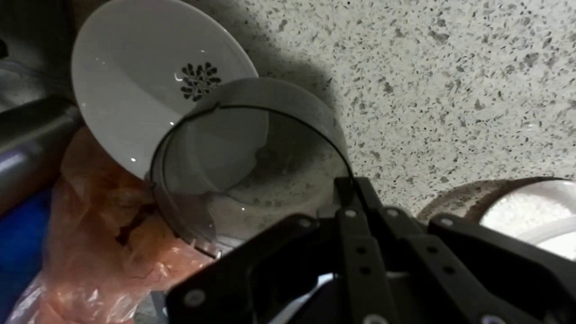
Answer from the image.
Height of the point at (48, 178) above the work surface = 6.2 cm.
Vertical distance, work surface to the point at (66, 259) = 10.7 cm.
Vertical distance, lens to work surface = 26.9 cm.
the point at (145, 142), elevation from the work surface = 4.1 cm.
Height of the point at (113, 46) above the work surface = 4.3 cm.
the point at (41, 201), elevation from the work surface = 7.5 cm.
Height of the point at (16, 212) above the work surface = 9.4 cm.
